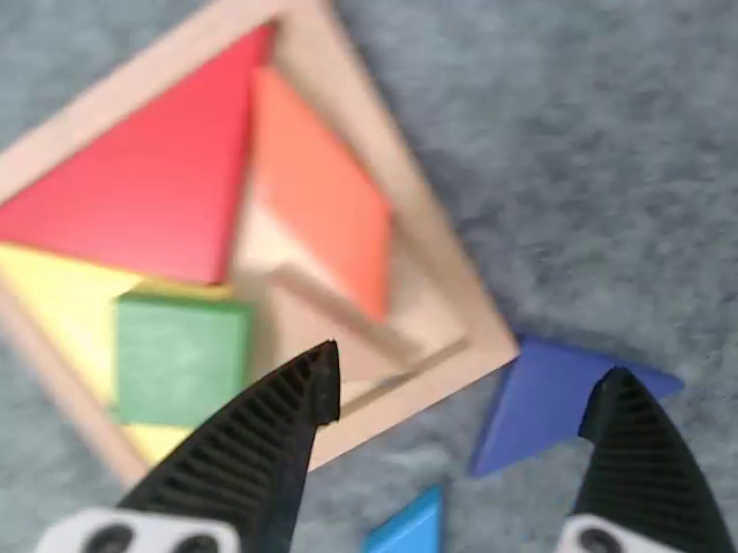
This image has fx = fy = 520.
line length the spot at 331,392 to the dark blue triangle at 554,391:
7.3 cm
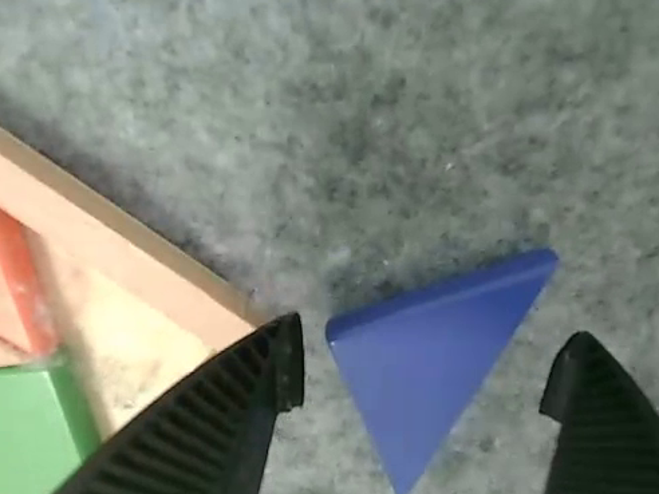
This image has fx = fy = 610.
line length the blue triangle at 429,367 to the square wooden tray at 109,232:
7.0 cm
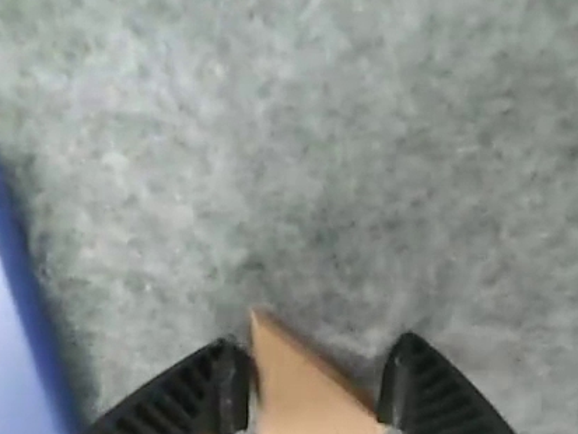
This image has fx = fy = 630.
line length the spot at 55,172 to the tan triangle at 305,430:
6.4 cm
